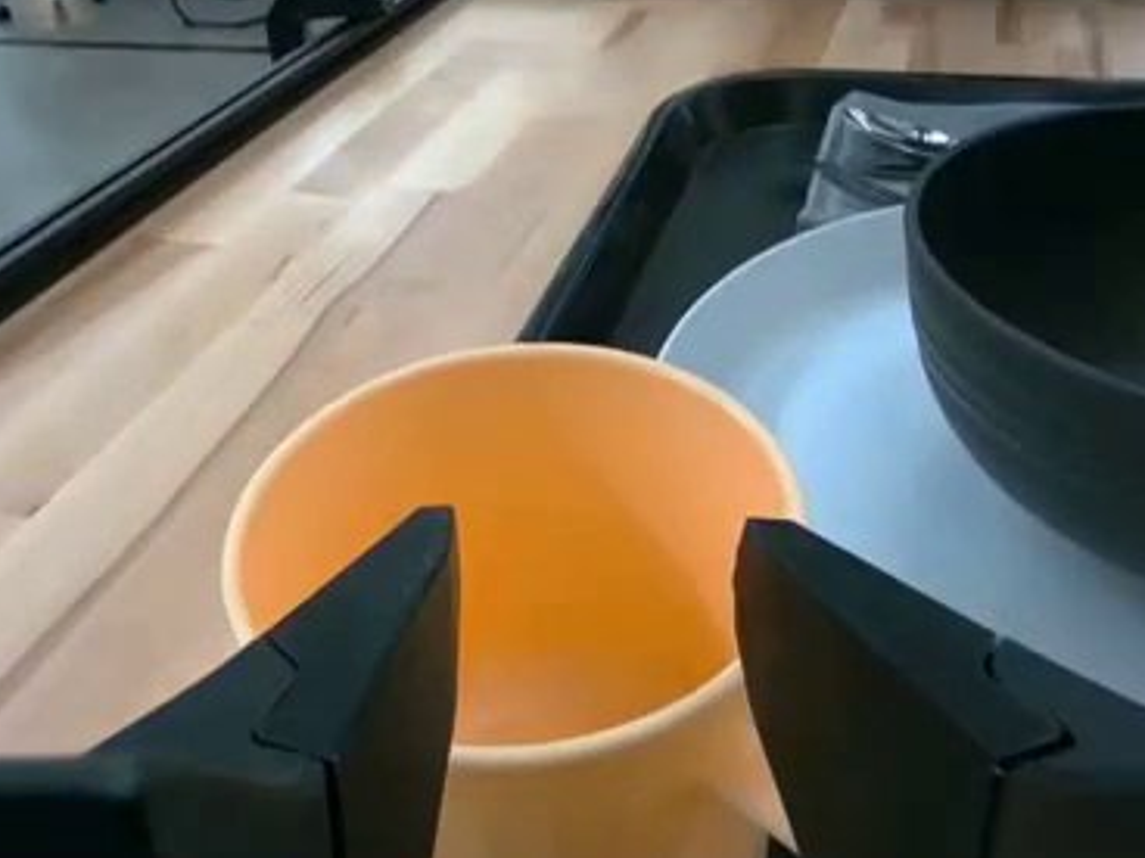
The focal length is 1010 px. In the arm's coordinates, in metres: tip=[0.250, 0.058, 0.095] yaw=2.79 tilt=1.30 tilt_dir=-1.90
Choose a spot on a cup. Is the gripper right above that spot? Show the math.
Cup: at (605, 470)
Going straight down, the gripper lands at: (614, 757)
Offset right in the image: about 0.003 m
Offset up in the image: about 0.067 m
Image right, in the arm's axes = (cos(yaw), sin(yaw)) = (cos(2.79), sin(2.79)) = (-0.939, 0.344)
Image up, in the arm's axes = (-sin(yaw), cos(yaw)) = (-0.344, -0.939)
Move = offset right * image right + offset up * image up = 0.003 * (-0.939, 0.344) + 0.067 * (-0.344, -0.939) = (-0.026, -0.062) m
Target = tip + move = (0.250, 0.058) + (-0.026, -0.062) = (0.224, -0.004) m
Distance to move = sqrt((-0.026)^2 + (-0.062)^2) = 0.067 m
Lined up (within 0.02 m)? 0.067 >= 0.02, so no
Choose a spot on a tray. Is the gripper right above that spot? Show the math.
Tray: at (707, 191)
Going straight down, the gripper lands at: (614, 757)
Offset right in the image: about 0.063 m
Offset up in the image: about 0.312 m
Image right, in the arm's axes = (cos(yaw), sin(yaw)) = (cos(2.79), sin(2.79)) = (-0.939, 0.344)
Image up, in the arm's axes = (-sin(yaw), cos(yaw)) = (-0.344, -0.939)
Move = offset right * image right + offset up * image up = 0.063 * (-0.939, 0.344) + 0.312 * (-0.344, -0.939) = (-0.166, -0.271) m
Target = tip + move = (0.250, 0.058) + (-0.166, -0.271) = (0.084, -0.213) m
Distance to move = sqrt((-0.166)^2 + (-0.271)^2) = 0.318 m
Lined up (within 0.02 m)? 0.318 >= 0.02, so no
